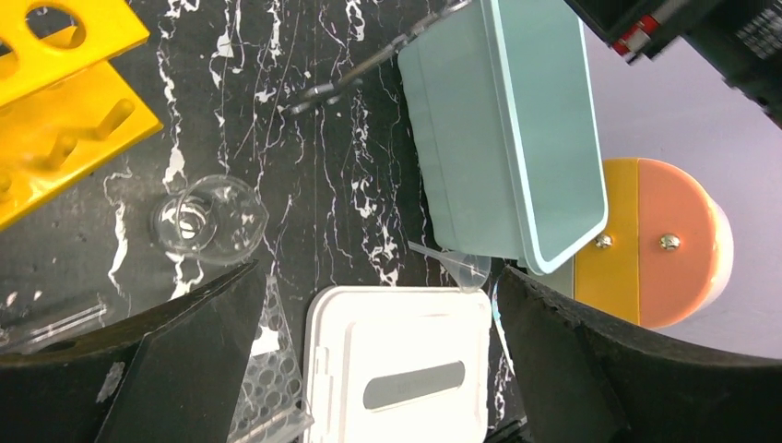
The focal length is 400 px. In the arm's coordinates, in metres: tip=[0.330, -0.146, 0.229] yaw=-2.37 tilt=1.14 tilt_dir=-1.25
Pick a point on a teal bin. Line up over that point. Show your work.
Teal bin: at (495, 69)
Spot straight below the gripper: (187, 264)
Offset right in the image ≈ 0.205 m
Offset up in the image ≈ 0.173 m
Image right, in the arm's axes = (cos(yaw), sin(yaw)) = (cos(-2.37), sin(-2.37)) = (-0.717, -0.697)
Image up, in the arm's axes = (-sin(yaw), cos(yaw)) = (0.697, -0.717)
Move = offset right × image right + offset up × image up = 0.205 × (-0.717, -0.697) + 0.173 × (0.697, -0.717) = (-0.026, -0.267) m
Goal = tip + move = (0.330, -0.146) + (-0.026, -0.267) = (0.304, -0.413) m
Distance to move = √((-0.026)² + (-0.267)²) = 0.268 m
Lined up already (within 0.02 m)? 0.268 ≥ 0.02, so no
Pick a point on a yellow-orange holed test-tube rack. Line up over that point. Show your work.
Yellow-orange holed test-tube rack: at (74, 114)
Spot straight below the gripper: (187, 264)
Offset right in the image ≈ -0.077 m
Offset up in the image ≈ 0.094 m
Image right, in the arm's axes = (cos(yaw), sin(yaw)) = (cos(-2.37), sin(-2.37)) = (-0.717, -0.697)
Image up, in the arm's axes = (-sin(yaw), cos(yaw)) = (0.697, -0.717)
Move = offset right × image right + offset up × image up = -0.077 × (-0.717, -0.697) + 0.094 × (0.697, -0.717) = (0.121, -0.014) m
Goal = tip + move = (0.330, -0.146) + (0.121, -0.014) = (0.451, -0.160) m
Distance to move = √(0.121² + (-0.014)²) = 0.122 m
Lined up already (within 0.02 m)? 0.122 ≥ 0.02, so no
